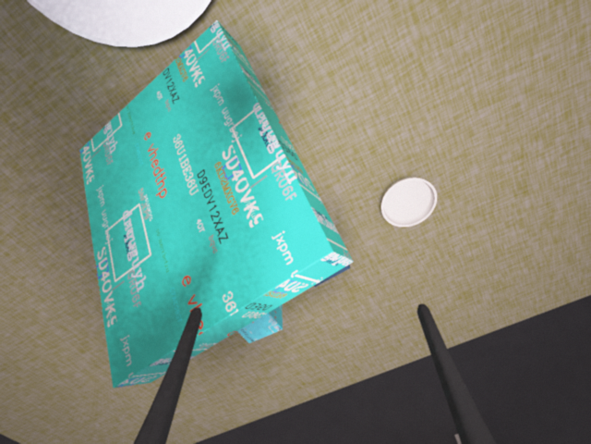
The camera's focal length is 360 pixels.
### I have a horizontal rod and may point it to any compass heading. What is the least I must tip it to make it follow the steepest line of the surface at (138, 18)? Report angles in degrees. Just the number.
36

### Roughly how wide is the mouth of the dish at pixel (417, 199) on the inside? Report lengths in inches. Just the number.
2.1

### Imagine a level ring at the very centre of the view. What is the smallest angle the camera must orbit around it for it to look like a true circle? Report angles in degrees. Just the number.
33

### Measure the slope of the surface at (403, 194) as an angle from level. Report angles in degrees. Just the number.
0

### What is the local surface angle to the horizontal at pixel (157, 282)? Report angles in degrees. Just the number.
57

